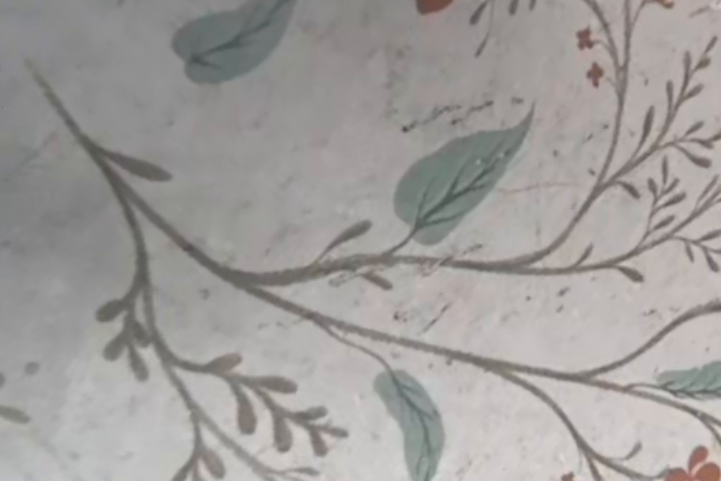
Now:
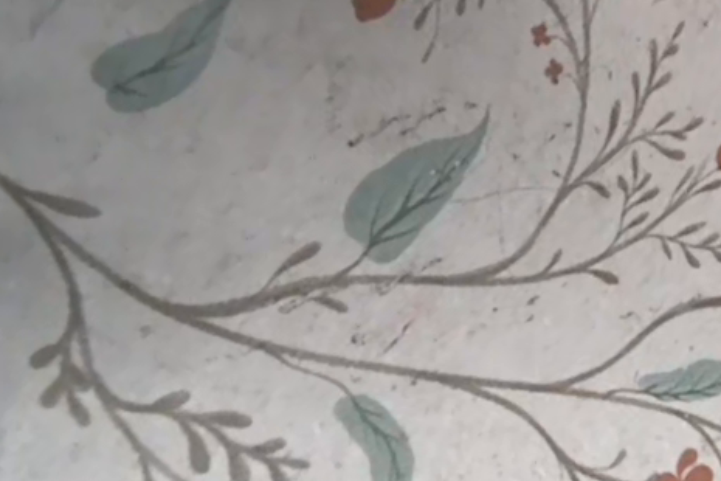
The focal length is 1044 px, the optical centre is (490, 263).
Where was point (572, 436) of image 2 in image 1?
[593, 425]
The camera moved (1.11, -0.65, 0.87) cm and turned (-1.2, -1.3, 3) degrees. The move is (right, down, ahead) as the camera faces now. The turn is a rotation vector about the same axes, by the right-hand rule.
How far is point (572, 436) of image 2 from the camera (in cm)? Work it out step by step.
In image 1: (593, 425)
Lens distortion: small, but non-square pixels can throw off triangulation
Depth by eye ≈ 20.3 cm
